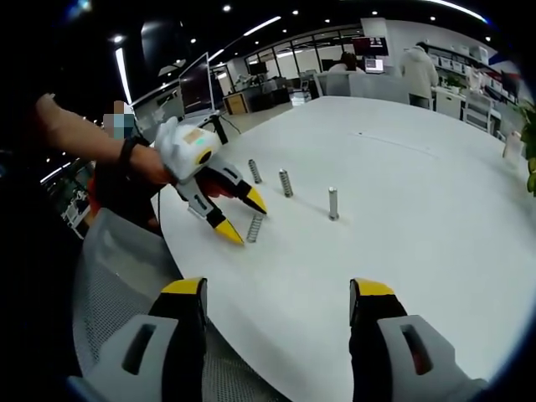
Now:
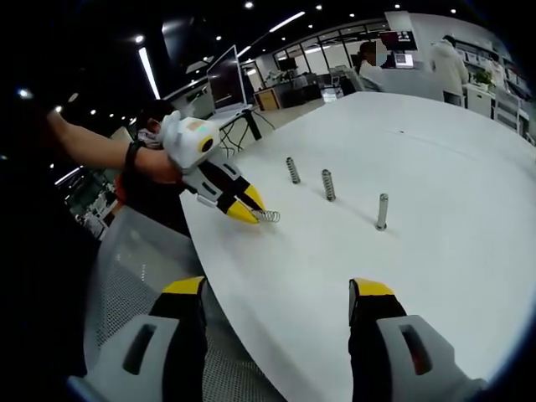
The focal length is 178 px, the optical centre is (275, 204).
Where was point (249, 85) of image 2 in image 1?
[219, 88]
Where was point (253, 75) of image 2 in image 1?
[223, 79]
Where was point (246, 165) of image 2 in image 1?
hidden
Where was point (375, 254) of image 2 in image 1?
[330, 241]
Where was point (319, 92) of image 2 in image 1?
[288, 96]
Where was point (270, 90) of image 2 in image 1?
[239, 94]
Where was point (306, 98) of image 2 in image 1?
[274, 102]
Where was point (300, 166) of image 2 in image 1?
[261, 167]
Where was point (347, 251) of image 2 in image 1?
[304, 240]
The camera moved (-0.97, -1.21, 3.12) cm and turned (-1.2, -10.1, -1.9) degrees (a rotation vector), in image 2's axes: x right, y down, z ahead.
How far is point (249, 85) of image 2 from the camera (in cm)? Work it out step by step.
Same point in image 1: (219, 88)
Lens distortion: too large to triangulate
Estimated depth ≈ 481.1 cm
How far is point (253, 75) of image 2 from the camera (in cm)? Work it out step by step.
Same point in image 1: (223, 79)
Lens distortion: too large to triangulate
Estimated depth ≈ 481.9 cm
